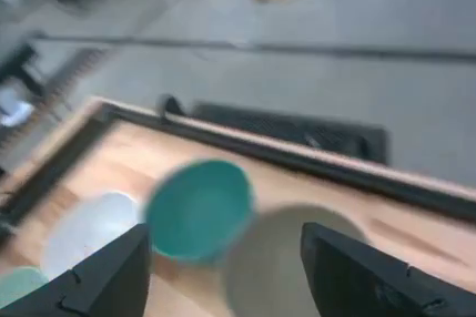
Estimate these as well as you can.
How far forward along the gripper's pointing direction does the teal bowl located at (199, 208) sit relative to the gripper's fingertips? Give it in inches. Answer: ~14.3 inches
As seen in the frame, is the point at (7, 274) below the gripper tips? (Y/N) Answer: Y
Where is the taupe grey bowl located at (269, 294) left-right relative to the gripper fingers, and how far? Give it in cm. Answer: right 7.2 centimetres
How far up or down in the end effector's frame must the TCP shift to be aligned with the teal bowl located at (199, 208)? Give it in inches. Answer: down 6.7 inches
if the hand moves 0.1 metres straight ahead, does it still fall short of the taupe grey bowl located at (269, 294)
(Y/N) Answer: Y
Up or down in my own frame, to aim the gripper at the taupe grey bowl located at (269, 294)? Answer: down
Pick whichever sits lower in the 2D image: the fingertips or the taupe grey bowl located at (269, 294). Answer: the taupe grey bowl located at (269, 294)
